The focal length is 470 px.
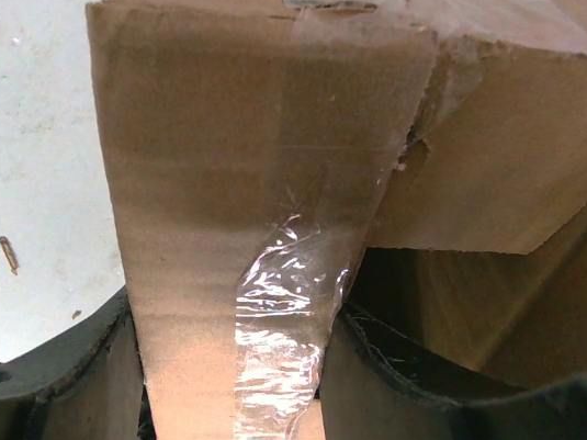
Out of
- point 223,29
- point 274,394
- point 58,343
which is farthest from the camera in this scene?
point 274,394

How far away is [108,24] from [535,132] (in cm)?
7.5

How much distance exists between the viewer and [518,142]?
91 mm

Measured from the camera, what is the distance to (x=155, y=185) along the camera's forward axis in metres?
0.080

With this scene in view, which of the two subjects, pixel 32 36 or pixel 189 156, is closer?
pixel 189 156

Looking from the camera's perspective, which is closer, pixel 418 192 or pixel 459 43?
pixel 459 43

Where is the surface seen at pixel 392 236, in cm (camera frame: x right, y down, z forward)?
(2.1, 0.4, 10.7)

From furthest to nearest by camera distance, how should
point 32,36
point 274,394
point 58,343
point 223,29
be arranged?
1. point 32,36
2. point 274,394
3. point 58,343
4. point 223,29

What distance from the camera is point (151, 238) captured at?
0.089 meters

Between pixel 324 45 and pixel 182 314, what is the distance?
0.220ft

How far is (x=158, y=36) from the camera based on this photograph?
0.064 metres

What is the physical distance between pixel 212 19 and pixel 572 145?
0.070 meters

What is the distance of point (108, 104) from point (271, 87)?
25 mm

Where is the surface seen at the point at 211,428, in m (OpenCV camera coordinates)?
(-0.027, 0.069, 0.151)

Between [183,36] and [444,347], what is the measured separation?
11.4 cm

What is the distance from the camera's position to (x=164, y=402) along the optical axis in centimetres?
13.6

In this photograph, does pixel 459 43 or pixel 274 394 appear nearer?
pixel 459 43

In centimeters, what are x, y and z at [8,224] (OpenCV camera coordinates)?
(-15.0, 0.2, 23.2)

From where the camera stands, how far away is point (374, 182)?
8.9cm

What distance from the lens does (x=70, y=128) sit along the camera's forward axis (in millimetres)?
223

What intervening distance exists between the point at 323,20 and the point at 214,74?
0.056 feet

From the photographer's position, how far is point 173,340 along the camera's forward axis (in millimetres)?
114

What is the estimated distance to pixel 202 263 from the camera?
0.314ft
